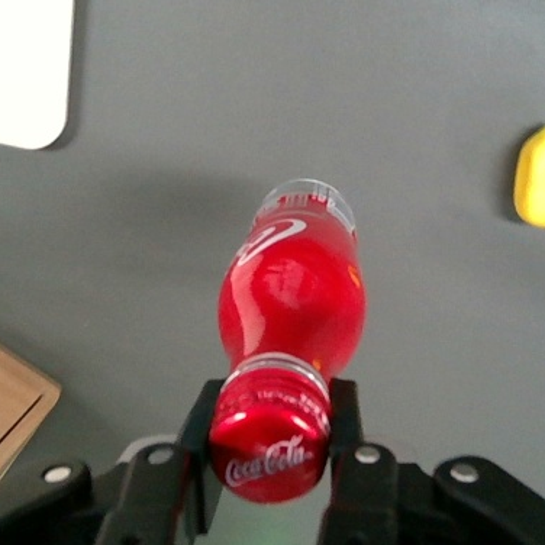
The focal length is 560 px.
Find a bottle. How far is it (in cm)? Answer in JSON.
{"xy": [292, 296], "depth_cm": 16.4}
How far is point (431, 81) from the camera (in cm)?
47.2
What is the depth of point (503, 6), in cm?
45.2
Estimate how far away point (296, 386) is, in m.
0.127
